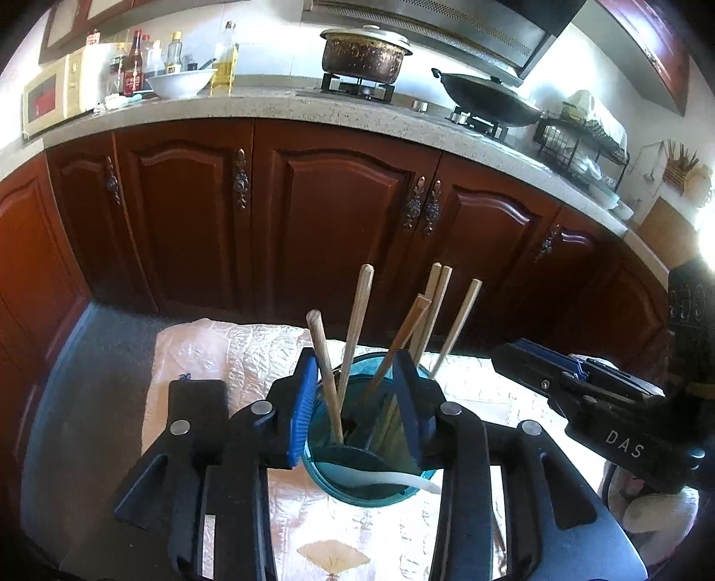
**In three-dimensional space, how far apart are the teal cup at x=359, y=492 and point x=232, y=387 in centimetres? Round it. Answer in a sentence.**
That's roughly 19 cm.

**I want to know how far the teal cup at x=359, y=492 is from the camera. In centimetres, please. Round it. Tell me briefly.**
18 cm or so.

**Quick one: depth of the white quilted cloth at x=232, y=357 in centimetres? Round it. Answer in a sentence.**
It's about 30 cm away.

**For this image, determine the depth of point x=232, y=387. In centimetres, please. Round it. Answer in a sentence.**
Its depth is about 29 cm.

**Which has the larger depth value, point x=371, y=72 or point x=134, y=245? Tell me briefly.**
Farther: point x=134, y=245

**Check which of point x=322, y=152 and point x=197, y=361 is farther from the camera. Answer in a sentence.**
Point x=322, y=152 is deeper.

